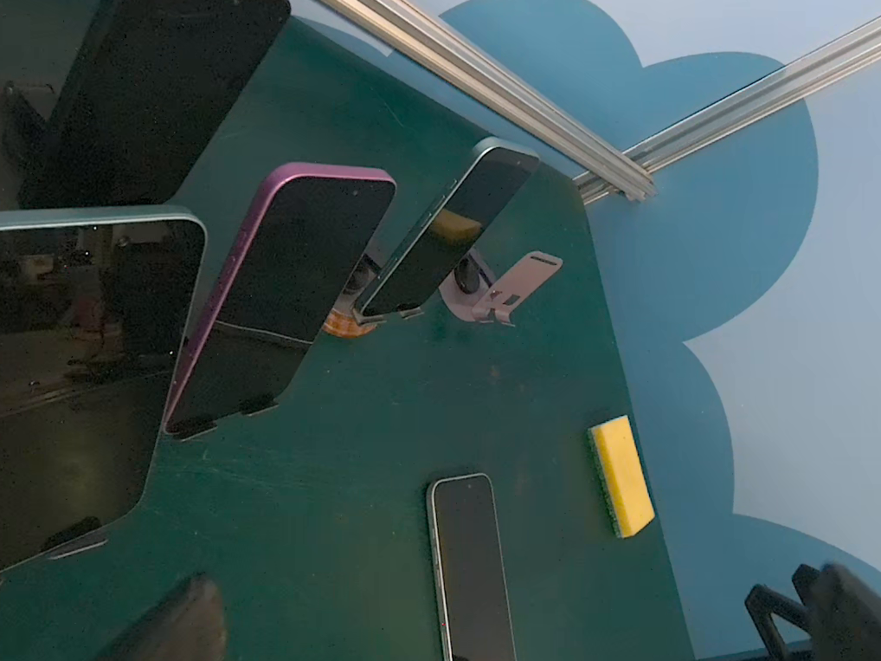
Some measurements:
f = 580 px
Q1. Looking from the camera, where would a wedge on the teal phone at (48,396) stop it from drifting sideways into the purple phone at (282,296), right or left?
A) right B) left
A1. A

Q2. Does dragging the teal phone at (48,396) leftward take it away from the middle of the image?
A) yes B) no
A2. A

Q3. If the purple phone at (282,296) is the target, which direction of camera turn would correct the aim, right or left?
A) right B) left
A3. B

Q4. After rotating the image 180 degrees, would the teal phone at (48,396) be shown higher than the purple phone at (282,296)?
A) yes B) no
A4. A

